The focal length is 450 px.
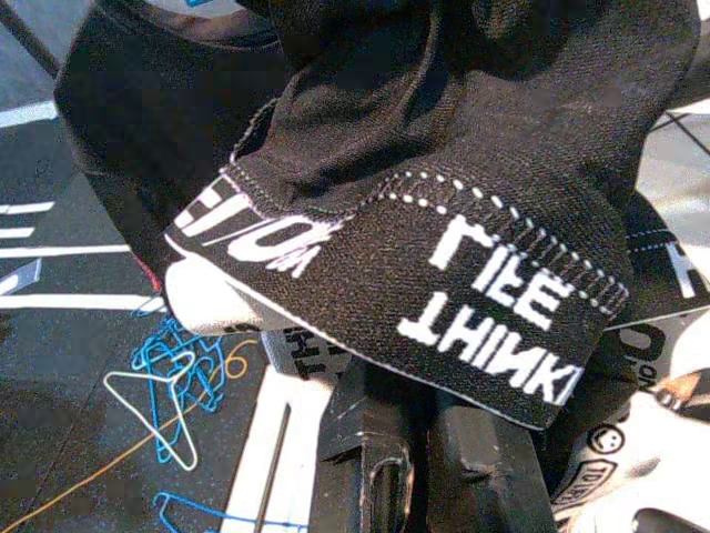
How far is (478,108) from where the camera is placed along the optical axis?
7.6 centimetres

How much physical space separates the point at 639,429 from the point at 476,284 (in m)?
0.069

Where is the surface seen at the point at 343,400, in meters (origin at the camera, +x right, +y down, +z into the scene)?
(-0.002, 0.020, 0.066)

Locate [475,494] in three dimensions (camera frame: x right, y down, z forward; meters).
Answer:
(0.014, 0.028, 0.054)

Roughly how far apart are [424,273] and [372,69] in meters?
0.046

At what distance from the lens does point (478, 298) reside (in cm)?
6.1

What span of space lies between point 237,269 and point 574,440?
3.08 inches

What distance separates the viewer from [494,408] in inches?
2.52

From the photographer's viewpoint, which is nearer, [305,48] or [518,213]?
[518,213]

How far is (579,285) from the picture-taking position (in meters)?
0.065

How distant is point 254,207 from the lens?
82 mm

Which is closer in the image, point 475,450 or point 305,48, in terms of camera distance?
point 475,450

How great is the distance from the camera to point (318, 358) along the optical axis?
4.28 inches

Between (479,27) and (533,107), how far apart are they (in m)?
0.017

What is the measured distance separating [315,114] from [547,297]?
5.6 centimetres

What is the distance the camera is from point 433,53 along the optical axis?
7.9cm

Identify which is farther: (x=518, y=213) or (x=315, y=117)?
(x=315, y=117)

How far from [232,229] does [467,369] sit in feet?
0.152

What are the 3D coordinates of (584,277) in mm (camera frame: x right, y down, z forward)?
(33, 2, 65)

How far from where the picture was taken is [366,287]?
60 millimetres

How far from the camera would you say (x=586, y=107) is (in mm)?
71
